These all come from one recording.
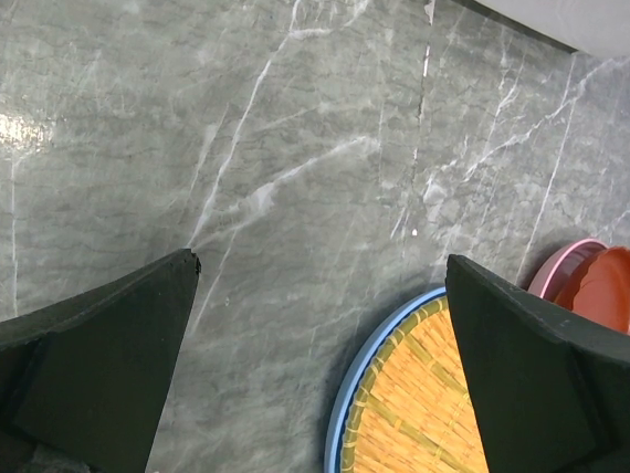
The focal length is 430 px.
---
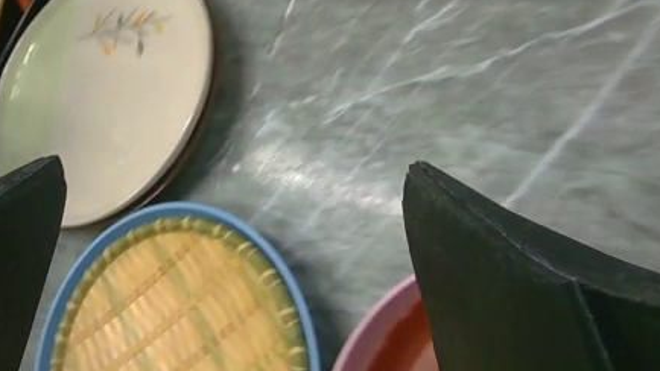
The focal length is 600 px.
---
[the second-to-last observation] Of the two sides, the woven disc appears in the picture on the right.
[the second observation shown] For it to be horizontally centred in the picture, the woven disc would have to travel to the right.
